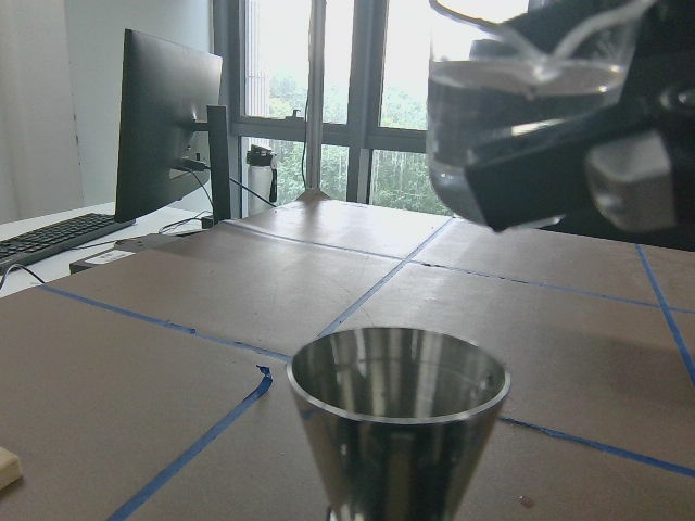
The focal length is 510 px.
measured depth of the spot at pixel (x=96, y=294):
66.8 cm.
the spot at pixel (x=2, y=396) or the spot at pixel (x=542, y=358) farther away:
The spot at pixel (x=542, y=358).
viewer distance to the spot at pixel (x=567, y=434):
44.3 cm.
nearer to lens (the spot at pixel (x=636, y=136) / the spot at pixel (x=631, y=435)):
The spot at pixel (x=636, y=136).
